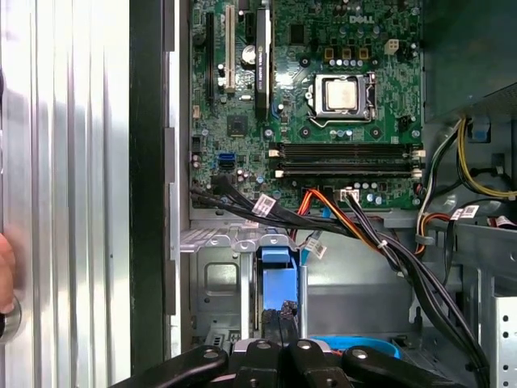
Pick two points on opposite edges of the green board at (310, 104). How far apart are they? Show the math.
Real size ≈ 24.3 cm
Endpoints: (191, 104), (420, 104)
Apparent size = 420 - 191 = 229 px
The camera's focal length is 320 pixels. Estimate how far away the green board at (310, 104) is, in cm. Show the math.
Depth = focal length · real size / apparent size = 320 · 24.3 / 229 = 34.0 cm
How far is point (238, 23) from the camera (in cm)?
33.3
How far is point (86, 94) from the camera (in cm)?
34.8
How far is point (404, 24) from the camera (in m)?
0.339
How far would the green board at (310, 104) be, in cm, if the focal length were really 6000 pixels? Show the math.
Depth = focal length · real size / apparent size = 6000 · 24.3 / 229 = 636.7 cm
